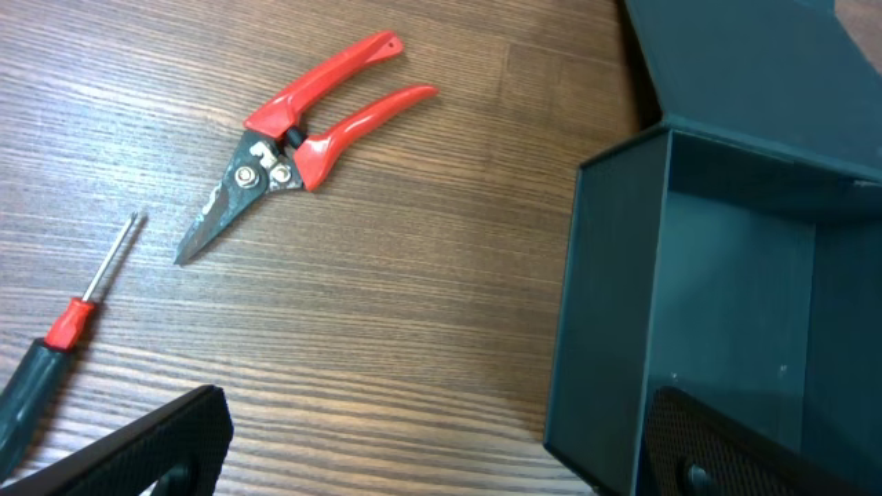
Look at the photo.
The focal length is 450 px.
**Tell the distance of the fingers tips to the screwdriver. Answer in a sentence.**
From the fingertips, the distance to the screwdriver comes to 22.0 centimetres.

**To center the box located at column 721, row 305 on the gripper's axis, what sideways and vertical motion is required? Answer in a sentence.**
Aligning the claw with the box located at column 721, row 305 in gripper coordinates takes 19.3 centimetres to the right and 9.7 centimetres down.

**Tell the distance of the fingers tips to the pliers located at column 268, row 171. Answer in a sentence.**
From the fingertips, the distance to the pliers comes to 18.8 centimetres.

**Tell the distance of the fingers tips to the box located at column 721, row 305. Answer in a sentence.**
From the fingertips, the distance to the box comes to 28.6 centimetres.

